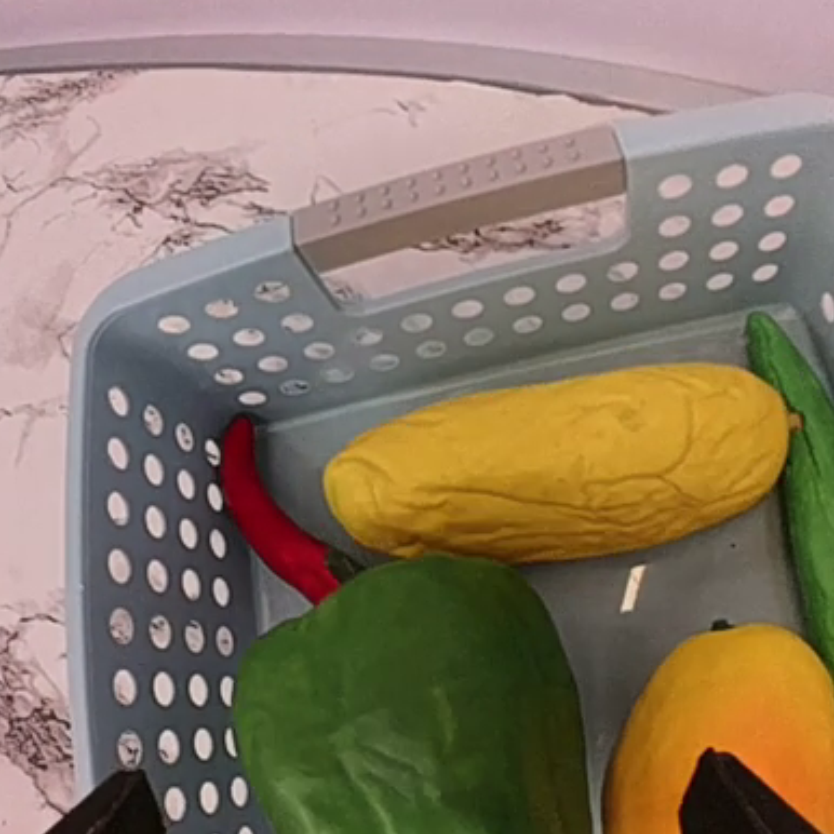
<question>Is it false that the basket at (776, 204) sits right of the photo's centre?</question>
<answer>No.</answer>
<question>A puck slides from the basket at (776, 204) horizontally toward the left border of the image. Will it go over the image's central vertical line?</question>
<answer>Yes.</answer>
